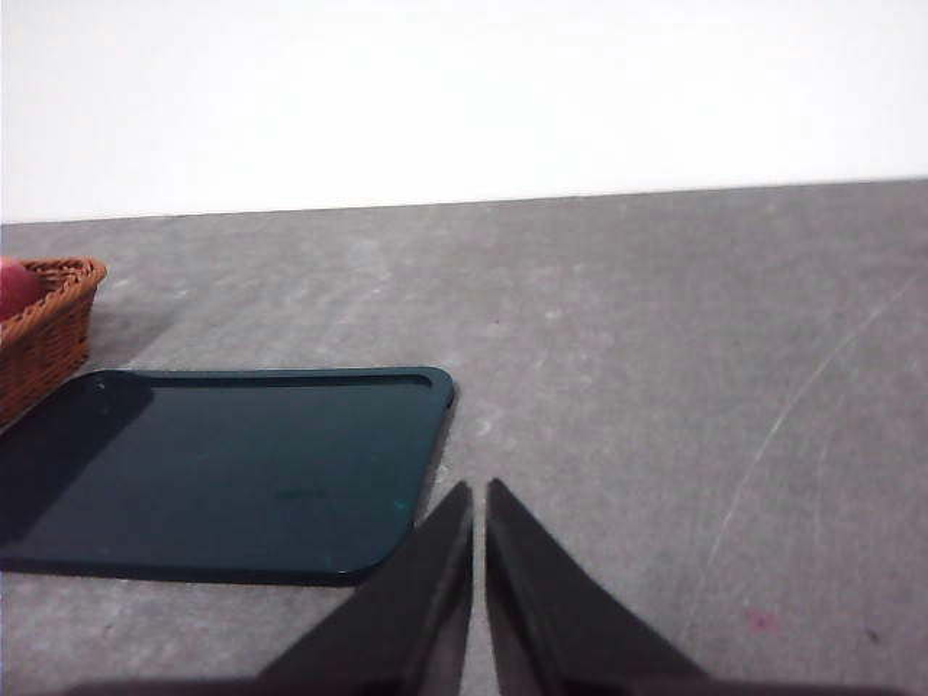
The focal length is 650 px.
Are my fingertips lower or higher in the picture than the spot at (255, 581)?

Higher

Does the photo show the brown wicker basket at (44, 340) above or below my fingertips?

Above

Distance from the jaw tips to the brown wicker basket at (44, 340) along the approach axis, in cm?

29.7 centimeters

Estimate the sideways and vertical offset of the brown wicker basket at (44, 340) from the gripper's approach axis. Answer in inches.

Left: 11.1 inches, down: 3.1 inches

